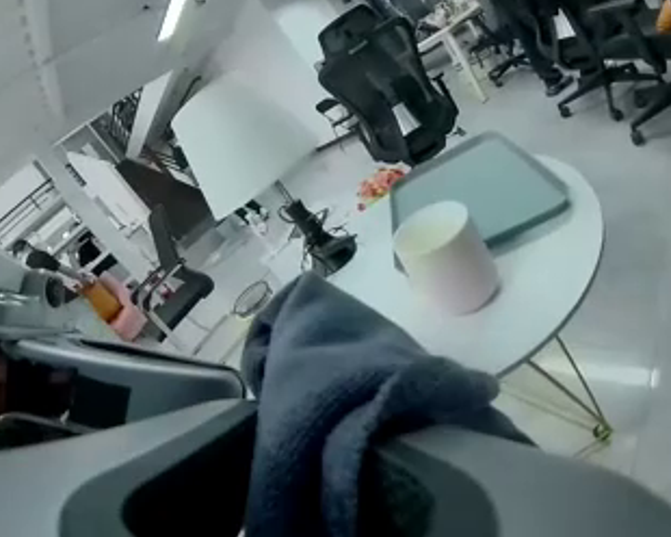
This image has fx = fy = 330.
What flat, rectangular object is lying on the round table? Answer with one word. Tray
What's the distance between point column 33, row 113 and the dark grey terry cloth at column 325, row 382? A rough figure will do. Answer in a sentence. Point column 33, row 113 and the dark grey terry cloth at column 325, row 382 sit about 4.2 m from each other.
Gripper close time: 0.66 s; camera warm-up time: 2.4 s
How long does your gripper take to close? My gripper takes 0.66 s to close.
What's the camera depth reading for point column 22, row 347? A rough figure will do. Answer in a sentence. From the viewpoint of this photo, point column 22, row 347 is 0.1 m away.
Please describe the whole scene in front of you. The view is tilted and shows a bright indoor space with a pale floor and several dark office chairs. A round white table with thin metal legs stands nearby, and a dark bluish-grey cloth hangs in the foreground between the gripper's jaws. Desks and part of a person can be seen in the background.
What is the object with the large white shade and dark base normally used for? It is a lamp, normally used to give light.
